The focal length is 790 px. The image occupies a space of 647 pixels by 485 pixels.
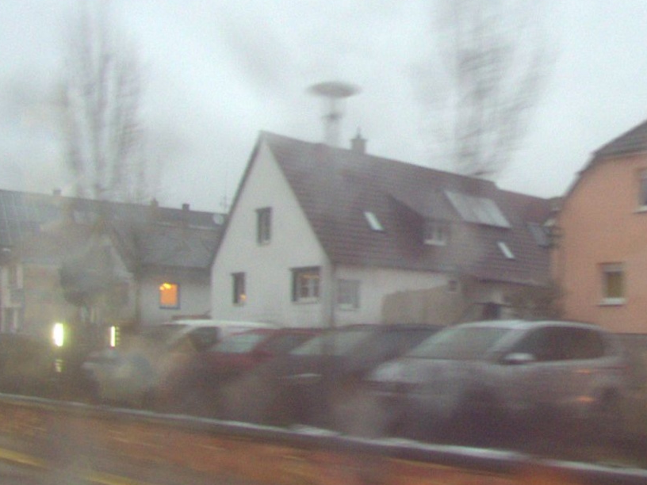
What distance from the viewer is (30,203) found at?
69806mm

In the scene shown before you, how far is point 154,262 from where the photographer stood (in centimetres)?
2057

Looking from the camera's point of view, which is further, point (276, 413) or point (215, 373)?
point (215, 373)

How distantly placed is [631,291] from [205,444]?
17098 mm

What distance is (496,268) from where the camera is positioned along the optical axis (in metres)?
35.1

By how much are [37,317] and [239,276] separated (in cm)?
2769

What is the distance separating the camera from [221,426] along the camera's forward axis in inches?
342

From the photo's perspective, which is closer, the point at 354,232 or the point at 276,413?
the point at 276,413

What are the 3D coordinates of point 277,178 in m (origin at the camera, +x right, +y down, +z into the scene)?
(-1.73, -2.40, 31.77)

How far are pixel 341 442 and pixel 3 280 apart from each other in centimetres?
5698

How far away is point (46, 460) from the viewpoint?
33.8 ft

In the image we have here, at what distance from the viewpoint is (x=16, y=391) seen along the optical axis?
15.6 m

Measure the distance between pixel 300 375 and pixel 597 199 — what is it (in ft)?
56.1

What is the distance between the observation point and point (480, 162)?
7.24 metres

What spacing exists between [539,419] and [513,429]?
402mm

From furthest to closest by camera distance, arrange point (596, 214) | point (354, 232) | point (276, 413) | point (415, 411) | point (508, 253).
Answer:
1. point (508, 253)
2. point (354, 232)
3. point (596, 214)
4. point (276, 413)
5. point (415, 411)

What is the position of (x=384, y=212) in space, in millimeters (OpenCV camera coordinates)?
(2654, -1184, 33561)

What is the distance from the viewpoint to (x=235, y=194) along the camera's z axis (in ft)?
110

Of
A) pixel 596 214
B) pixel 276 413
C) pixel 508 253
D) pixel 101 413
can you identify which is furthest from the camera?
pixel 508 253

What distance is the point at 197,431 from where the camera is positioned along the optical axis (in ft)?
28.4

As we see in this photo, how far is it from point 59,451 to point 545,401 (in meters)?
6.96

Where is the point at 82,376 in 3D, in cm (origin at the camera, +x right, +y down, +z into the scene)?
(-387, 214, 1320)
